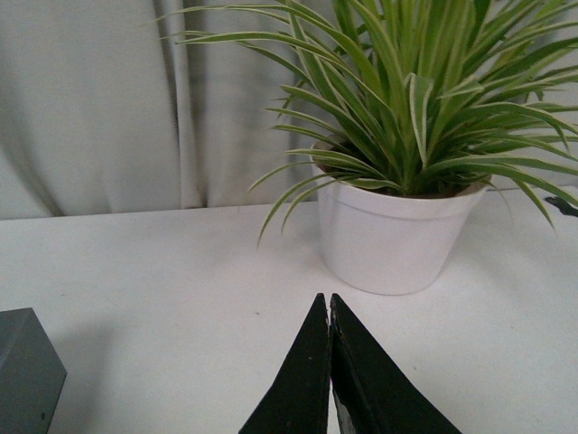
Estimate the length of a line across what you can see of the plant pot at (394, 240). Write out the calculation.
Physical span ≈ 13.8 cm
Edge pixels: (321, 238), (455, 239)
Apparent span = √((455 − 321)² + (239 − 238)²) = 134 px
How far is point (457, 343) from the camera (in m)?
0.34
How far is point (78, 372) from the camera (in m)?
0.31
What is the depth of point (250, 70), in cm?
43.7
